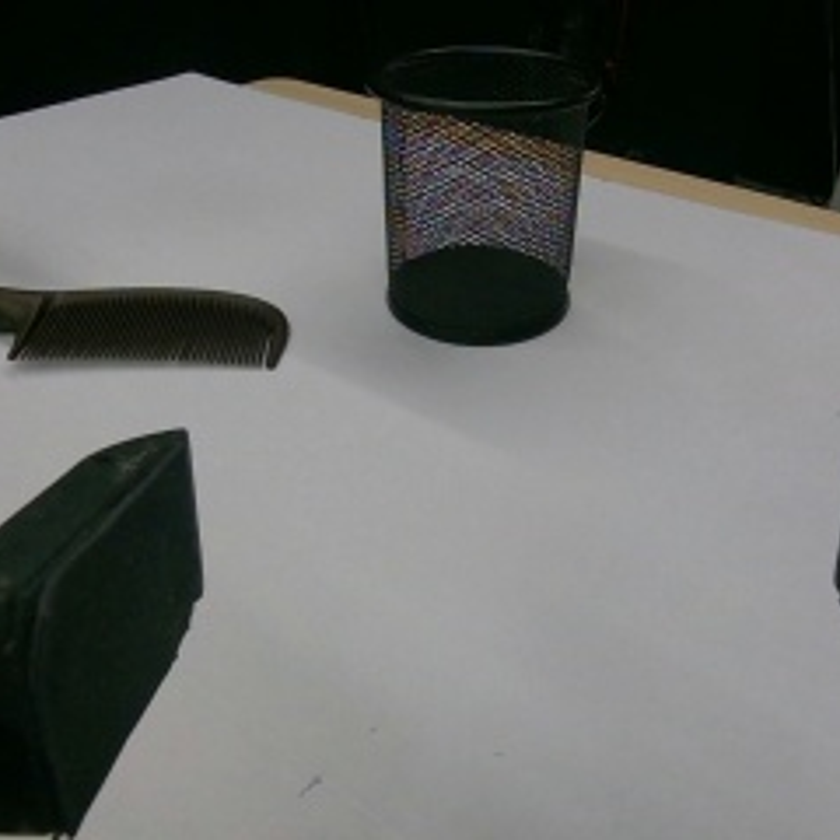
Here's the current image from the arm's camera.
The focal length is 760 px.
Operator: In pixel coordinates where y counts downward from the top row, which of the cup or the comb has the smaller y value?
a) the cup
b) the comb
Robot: a) the cup
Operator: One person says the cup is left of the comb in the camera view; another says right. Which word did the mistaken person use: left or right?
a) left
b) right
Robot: a) left
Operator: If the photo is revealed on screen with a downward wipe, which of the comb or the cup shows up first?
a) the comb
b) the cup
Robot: b) the cup
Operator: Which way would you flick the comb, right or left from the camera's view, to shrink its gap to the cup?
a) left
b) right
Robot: b) right
